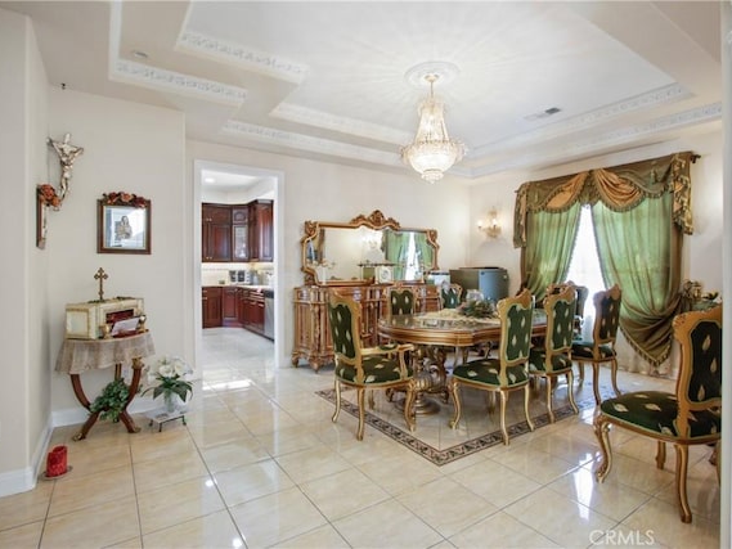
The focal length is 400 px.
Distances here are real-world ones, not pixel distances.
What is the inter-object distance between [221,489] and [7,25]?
2947 millimetres

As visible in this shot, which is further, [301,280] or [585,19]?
[301,280]

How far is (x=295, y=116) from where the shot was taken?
4416 mm

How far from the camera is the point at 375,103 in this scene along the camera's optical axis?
426 cm

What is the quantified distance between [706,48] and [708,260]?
259 cm

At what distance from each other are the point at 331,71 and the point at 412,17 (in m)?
0.99

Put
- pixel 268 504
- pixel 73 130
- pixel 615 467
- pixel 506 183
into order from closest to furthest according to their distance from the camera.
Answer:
pixel 268 504
pixel 615 467
pixel 73 130
pixel 506 183

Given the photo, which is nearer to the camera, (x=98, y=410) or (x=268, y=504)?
(x=268, y=504)

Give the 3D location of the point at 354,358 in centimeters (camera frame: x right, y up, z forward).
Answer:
(-9, -65, 308)

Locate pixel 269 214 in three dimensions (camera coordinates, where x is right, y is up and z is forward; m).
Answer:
(-1.94, 1.22, 7.98)

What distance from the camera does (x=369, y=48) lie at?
312 centimetres

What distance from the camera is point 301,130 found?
15.5 ft

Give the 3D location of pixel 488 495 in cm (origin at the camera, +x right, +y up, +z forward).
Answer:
(69, -125, 227)

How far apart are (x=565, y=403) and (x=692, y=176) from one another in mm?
3047

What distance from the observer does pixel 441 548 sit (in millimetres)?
1838

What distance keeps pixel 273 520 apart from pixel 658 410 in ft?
7.13

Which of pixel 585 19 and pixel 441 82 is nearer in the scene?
pixel 585 19

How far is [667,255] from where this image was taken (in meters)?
4.67

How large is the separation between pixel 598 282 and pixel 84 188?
5.99 metres

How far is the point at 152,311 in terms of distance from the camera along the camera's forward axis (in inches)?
142

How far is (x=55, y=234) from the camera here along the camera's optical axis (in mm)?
3186

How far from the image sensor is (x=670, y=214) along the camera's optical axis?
15.1 ft

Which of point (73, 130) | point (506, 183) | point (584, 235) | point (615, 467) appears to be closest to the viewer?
point (615, 467)
